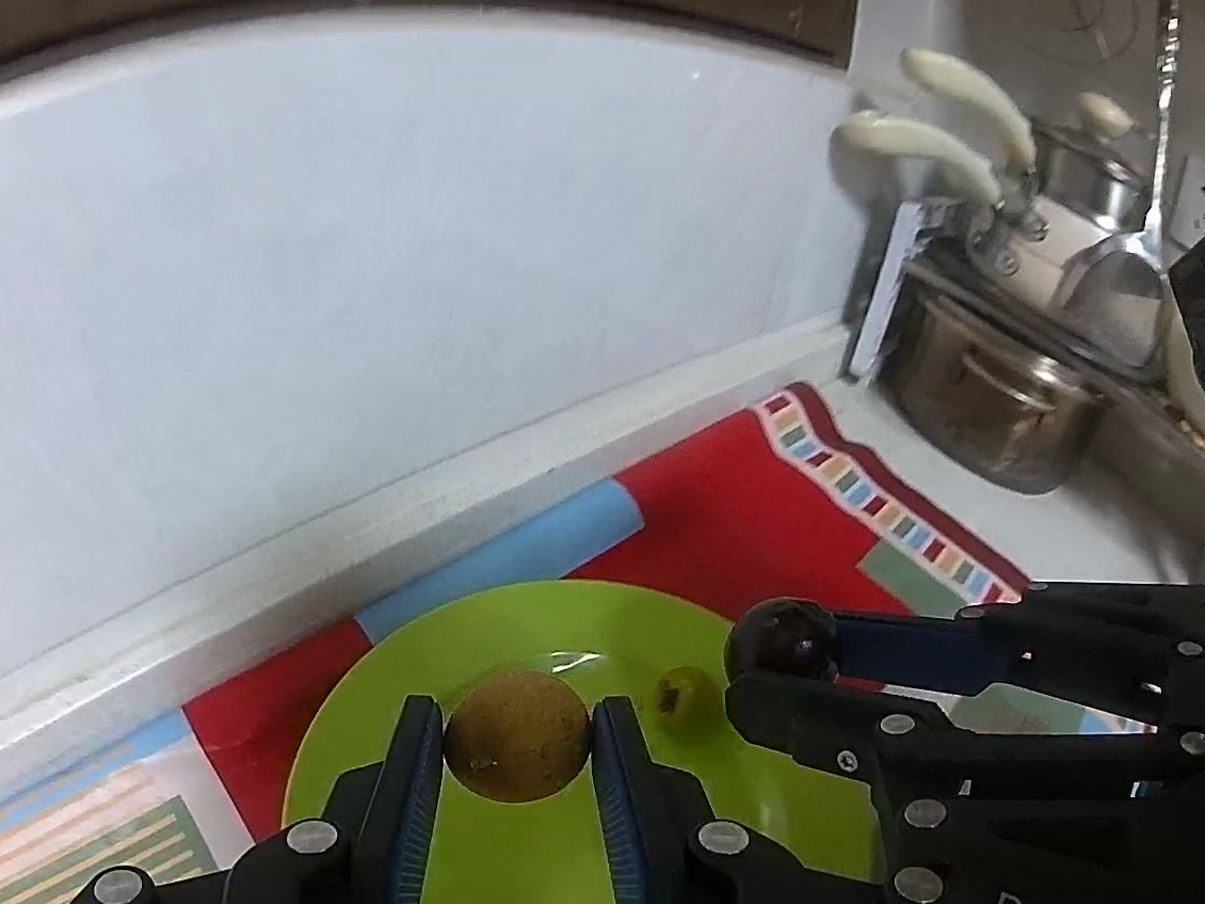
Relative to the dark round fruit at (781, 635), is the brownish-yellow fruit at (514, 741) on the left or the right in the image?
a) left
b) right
a
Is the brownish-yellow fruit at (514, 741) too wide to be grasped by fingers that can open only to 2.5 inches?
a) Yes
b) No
b
